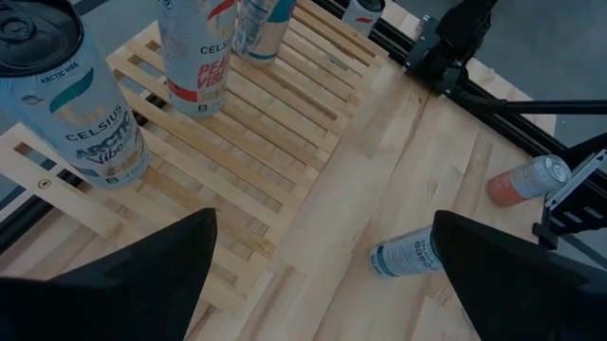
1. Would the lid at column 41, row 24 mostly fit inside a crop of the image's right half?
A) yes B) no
B)
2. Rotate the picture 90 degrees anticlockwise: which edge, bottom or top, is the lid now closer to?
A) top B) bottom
B)
